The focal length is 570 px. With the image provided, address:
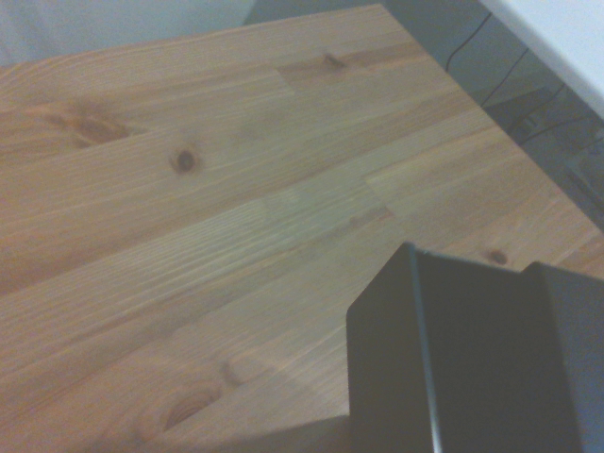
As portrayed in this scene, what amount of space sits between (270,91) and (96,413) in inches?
11.17

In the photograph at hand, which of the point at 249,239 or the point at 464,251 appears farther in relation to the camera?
the point at 464,251

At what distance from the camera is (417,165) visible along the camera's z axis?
0.470m

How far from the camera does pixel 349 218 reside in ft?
1.351

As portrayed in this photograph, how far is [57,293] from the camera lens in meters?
0.311

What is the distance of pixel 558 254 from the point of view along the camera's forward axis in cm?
46.4

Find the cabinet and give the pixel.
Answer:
(472, 359)

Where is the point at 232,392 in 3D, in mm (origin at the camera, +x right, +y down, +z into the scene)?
(-36, 86, 311)

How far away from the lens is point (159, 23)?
0.803 meters

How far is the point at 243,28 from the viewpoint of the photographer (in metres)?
0.501

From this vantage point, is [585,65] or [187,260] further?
[585,65]

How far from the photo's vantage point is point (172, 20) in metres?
0.813

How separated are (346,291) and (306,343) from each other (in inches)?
1.97

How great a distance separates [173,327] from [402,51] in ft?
1.230

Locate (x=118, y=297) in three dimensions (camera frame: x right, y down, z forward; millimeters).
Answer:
(-101, 36, 321)

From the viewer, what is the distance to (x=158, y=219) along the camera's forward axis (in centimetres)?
35.9

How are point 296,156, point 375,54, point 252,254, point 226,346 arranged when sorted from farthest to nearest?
1. point 375,54
2. point 296,156
3. point 252,254
4. point 226,346

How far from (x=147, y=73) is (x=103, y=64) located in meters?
0.031
